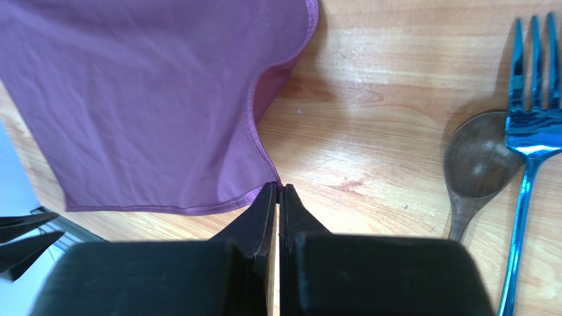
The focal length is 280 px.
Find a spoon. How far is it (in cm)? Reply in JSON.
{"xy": [483, 165], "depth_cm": 13.5}
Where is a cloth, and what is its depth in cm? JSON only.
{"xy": [145, 79], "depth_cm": 25.8}
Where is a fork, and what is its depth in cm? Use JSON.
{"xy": [533, 125], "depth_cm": 11.6}
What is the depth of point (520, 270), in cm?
15.7
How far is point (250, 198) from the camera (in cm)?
24.3
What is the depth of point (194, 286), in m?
0.031
